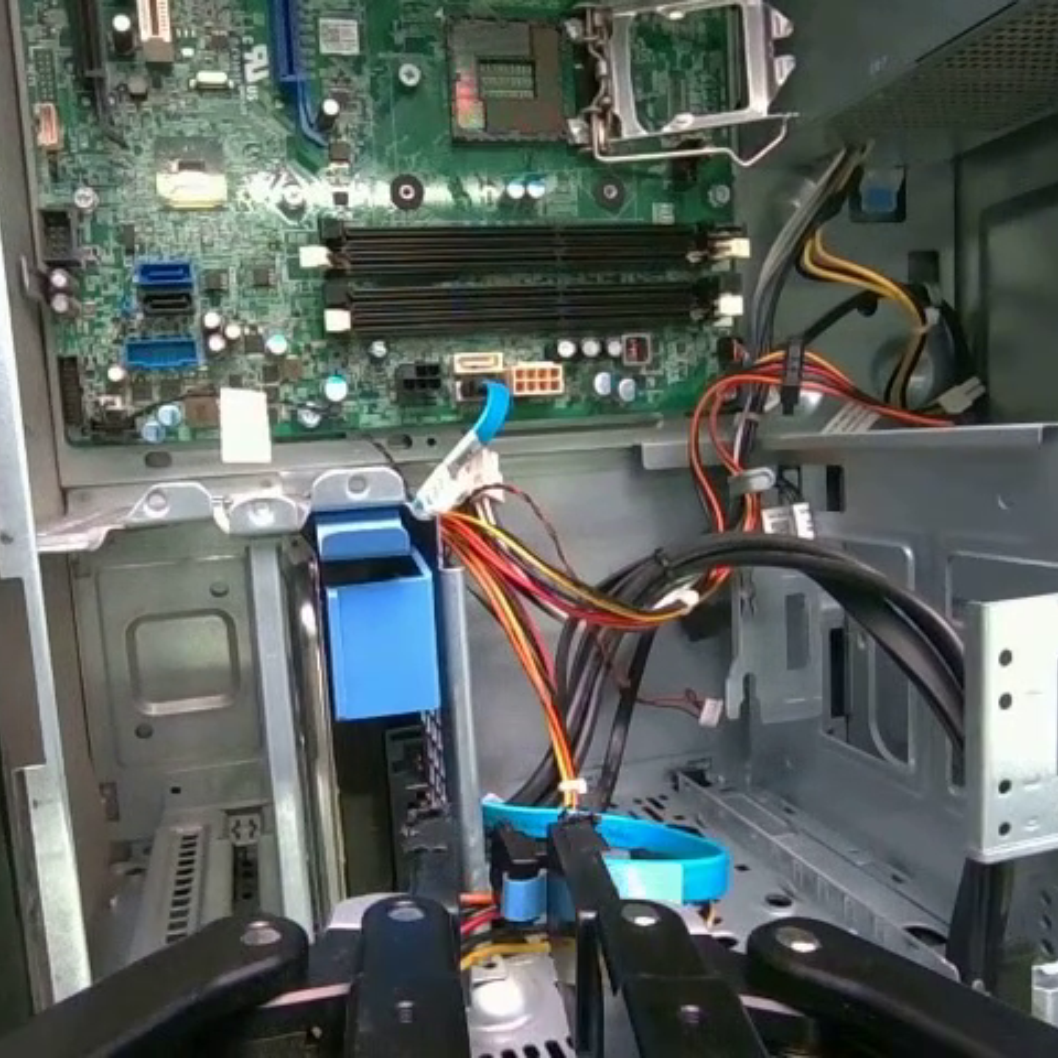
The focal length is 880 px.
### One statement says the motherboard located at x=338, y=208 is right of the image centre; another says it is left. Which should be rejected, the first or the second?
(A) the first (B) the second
A

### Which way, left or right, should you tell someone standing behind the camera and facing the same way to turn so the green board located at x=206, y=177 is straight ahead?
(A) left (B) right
A

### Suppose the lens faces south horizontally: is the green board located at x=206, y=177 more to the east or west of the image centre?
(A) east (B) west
A

